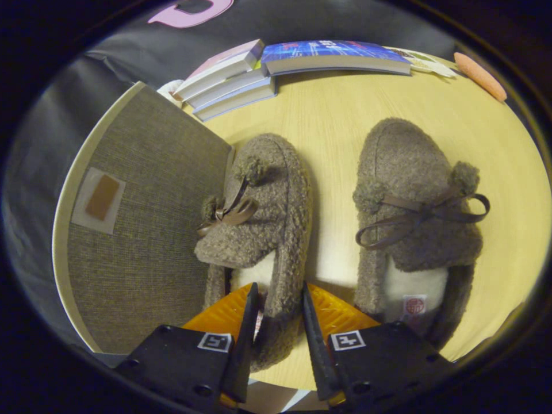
Q: So which is further, the spot at (163, 140) or the spot at (337, 141)?
A: spot at (337, 141)
Q: Is the spot at (160, 154) at a shallower depth than the spot at (221, 306)? Yes or no?
A: no
Q: Find the depth of the spot at (204, 140). Measure in m. Leave out the unit.
A: 0.184
Q: How far does the spot at (257, 243) lie from the point of view of this shot? Measure in m. Leave out the unit.
A: 0.122
Q: The spot at (127, 263) — depth? Measure in m. Leave out the unit.
A: 0.095
Q: What's the straight distance from the spot at (127, 263) over to the spot at (257, 243)? Measure in m. Leave out the unit.
A: 0.097
